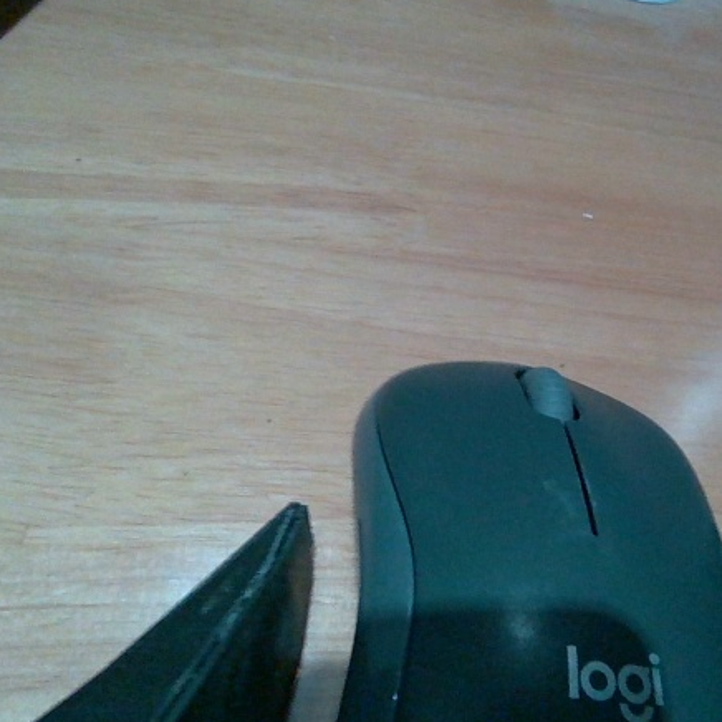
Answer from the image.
the mouse from gripper fingertips = 2.0 centimeters
